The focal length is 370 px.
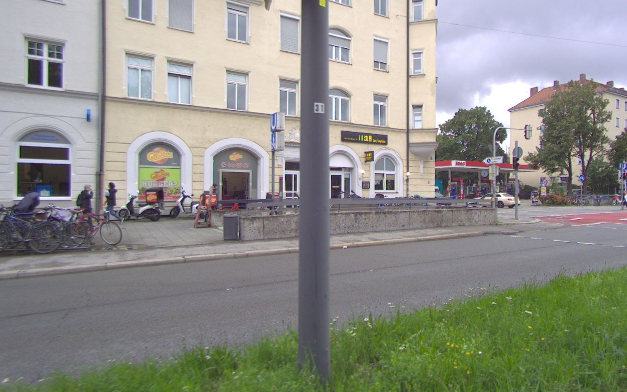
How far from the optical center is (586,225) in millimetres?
15796

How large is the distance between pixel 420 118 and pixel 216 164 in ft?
45.1

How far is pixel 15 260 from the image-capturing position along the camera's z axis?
796 cm

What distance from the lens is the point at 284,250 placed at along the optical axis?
385 inches

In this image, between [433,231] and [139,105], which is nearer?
[433,231]

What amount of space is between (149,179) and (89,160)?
251 centimetres

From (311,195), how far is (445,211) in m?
14.1

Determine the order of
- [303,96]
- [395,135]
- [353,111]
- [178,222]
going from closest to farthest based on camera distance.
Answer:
[303,96]
[178,222]
[353,111]
[395,135]

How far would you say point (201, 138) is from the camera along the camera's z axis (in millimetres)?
18630

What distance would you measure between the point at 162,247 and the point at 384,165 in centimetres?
1744

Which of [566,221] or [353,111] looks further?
[353,111]

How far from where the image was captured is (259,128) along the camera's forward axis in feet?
65.8

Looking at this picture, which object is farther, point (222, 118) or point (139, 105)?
point (222, 118)

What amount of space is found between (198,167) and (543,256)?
49.9ft

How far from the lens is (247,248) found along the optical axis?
382 inches

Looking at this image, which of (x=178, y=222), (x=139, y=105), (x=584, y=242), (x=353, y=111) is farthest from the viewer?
(x=353, y=111)

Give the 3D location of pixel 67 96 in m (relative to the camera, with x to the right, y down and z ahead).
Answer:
(-10.39, -4.04, 16.02)

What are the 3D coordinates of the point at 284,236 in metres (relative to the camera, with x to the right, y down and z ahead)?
(-0.87, 1.18, 11.42)

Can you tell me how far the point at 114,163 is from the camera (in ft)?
55.4

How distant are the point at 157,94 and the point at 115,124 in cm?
229

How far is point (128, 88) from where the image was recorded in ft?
56.8

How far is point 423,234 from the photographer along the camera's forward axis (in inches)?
485

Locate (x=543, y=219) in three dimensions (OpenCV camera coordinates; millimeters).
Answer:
(11220, 1123, 17977)
